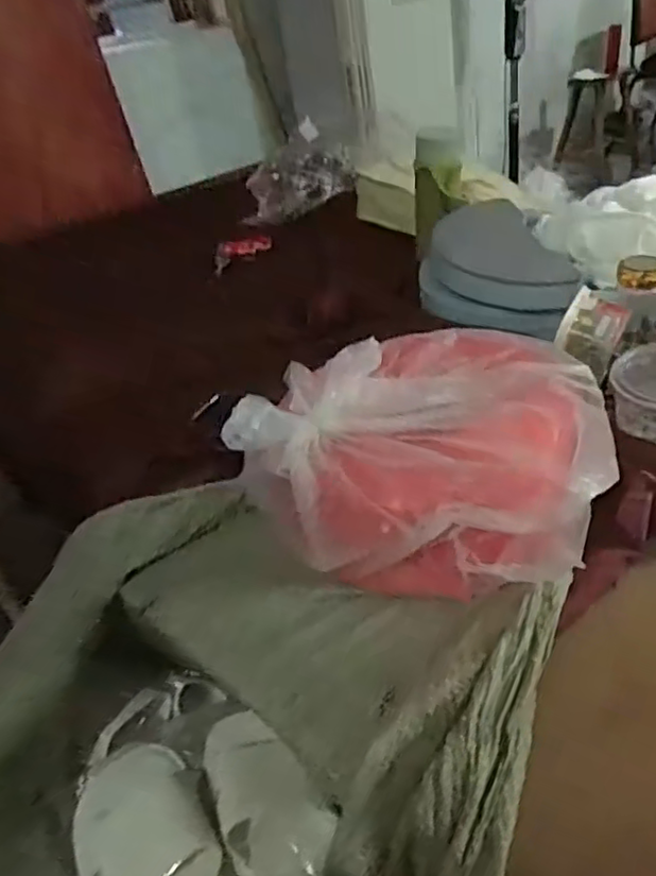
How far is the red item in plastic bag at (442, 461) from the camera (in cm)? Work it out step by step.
Edge pixels: (227, 447), (615, 447)
True size ≈ 36.2 cm
Apparent size = 615 - 227 = 388 px
Focal length ≈ 690 px
Depth = focal length * true size / apparent size = 690 * 36.2 / 388 = 64.4 cm
